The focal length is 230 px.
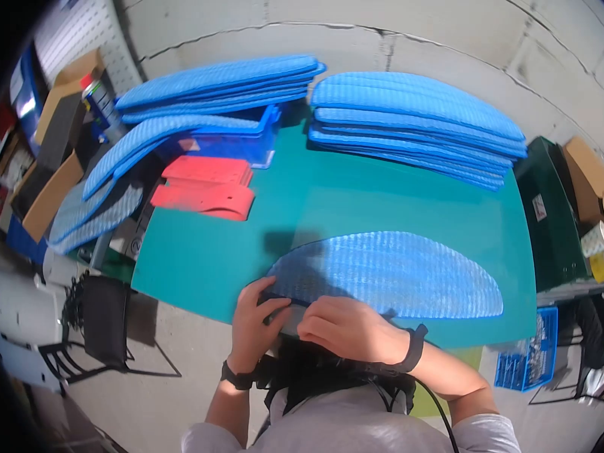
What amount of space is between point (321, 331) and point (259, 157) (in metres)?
0.40

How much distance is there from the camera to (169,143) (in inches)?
19.64

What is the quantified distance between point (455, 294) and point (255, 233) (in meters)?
0.41

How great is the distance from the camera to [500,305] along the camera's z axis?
0.34 meters

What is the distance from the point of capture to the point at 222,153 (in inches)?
19.23

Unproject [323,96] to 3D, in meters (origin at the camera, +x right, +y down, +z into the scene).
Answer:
(0.035, -0.253, 0.398)

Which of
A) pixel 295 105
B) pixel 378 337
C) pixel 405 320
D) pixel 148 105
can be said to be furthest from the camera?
pixel 295 105

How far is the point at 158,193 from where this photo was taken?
500 millimetres

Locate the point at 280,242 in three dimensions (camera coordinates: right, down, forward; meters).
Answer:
(-0.043, 0.032, 0.454)

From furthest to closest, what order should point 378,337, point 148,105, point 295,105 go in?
point 295,105, point 148,105, point 378,337

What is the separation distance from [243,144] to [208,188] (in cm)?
11.9

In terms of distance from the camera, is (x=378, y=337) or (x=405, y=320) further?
(x=405, y=320)

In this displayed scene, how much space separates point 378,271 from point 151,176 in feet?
2.29

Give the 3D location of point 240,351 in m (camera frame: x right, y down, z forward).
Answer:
(-0.101, 0.193, 0.317)

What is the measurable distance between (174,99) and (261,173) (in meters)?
0.29

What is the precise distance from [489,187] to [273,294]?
598 mm

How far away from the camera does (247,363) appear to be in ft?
1.01

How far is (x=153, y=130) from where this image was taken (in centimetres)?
37.6

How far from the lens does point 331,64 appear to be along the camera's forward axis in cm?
48.1

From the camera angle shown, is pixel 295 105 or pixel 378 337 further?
pixel 295 105

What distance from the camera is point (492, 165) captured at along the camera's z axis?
42.0 cm

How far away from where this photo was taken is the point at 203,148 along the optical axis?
0.49 m

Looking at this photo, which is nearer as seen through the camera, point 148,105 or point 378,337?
point 378,337
